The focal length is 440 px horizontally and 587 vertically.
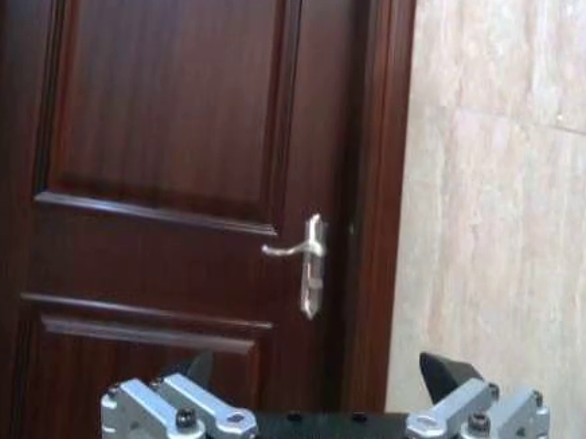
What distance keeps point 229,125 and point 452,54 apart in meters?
0.41

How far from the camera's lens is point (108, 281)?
78.0 centimetres

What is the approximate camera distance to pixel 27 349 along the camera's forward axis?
2.491ft

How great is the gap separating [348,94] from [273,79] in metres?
0.14

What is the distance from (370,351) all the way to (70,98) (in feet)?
2.02

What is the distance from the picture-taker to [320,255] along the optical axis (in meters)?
0.81

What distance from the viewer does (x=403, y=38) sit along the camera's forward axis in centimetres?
74.6

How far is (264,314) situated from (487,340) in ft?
1.30

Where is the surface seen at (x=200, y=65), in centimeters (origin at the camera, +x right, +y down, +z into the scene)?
(-17.0, -21.3, 81.0)

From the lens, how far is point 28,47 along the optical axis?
76.5cm

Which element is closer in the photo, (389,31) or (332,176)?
(389,31)

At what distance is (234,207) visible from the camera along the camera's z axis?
0.81 m

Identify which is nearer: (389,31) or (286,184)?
(389,31)

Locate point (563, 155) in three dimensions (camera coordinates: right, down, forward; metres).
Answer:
(0.490, -0.087, 0.790)

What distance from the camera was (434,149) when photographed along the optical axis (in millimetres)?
764

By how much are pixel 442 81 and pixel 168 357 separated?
0.61 m

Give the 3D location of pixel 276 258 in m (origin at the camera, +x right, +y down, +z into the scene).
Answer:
(-0.032, 0.055, 0.820)

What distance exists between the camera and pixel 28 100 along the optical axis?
76.4 centimetres

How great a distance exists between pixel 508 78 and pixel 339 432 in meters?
0.78

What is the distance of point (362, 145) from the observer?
76.7 centimetres
